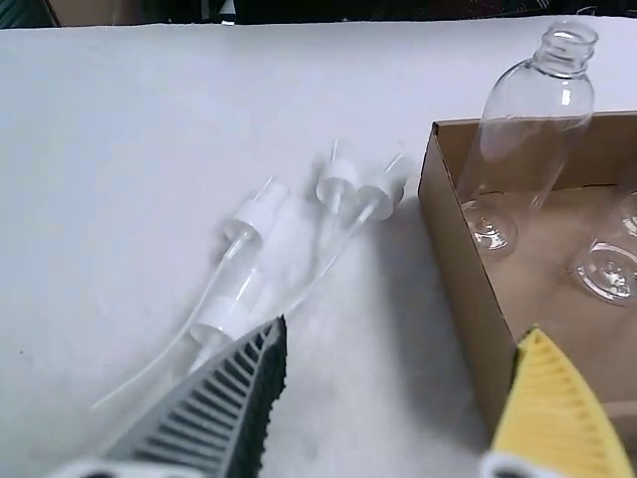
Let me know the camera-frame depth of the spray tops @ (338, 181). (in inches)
Around 10.2 in.

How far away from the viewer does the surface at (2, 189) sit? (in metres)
Around 0.276 m.

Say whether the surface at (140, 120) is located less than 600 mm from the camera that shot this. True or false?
True.

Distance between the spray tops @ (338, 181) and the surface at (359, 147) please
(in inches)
Around 2.4 in.

